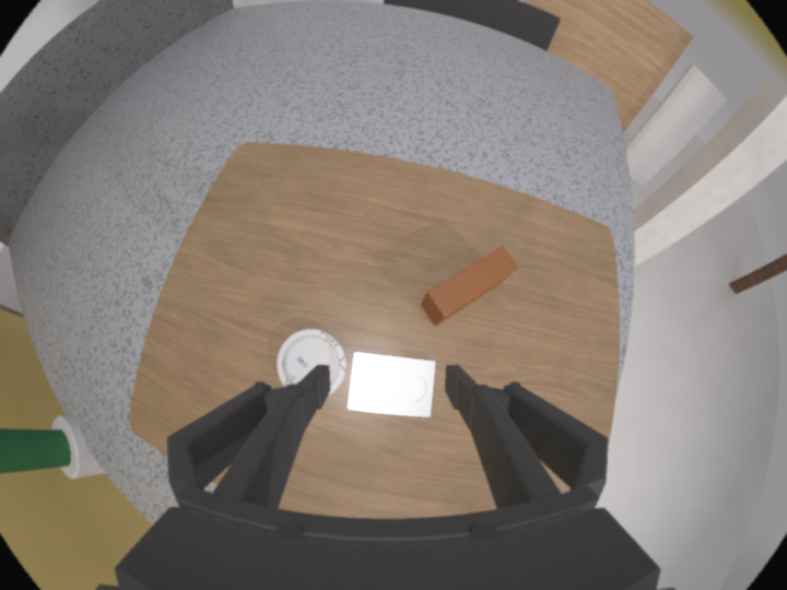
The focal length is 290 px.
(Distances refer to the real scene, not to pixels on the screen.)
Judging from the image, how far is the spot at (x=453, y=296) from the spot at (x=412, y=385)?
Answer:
8.2 cm
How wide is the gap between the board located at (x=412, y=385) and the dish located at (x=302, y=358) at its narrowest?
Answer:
0.5 cm
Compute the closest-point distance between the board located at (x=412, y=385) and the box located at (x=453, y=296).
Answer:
3.1 cm
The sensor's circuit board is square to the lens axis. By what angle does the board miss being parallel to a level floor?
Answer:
18°
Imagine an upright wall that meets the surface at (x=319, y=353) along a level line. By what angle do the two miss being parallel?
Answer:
90°
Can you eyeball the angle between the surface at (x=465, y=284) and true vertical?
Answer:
90°
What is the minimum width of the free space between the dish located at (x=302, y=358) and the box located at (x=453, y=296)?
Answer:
8.0 cm
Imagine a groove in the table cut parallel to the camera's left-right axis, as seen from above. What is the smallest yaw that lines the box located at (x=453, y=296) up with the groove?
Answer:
32°
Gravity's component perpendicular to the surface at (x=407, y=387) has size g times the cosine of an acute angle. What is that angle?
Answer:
0°
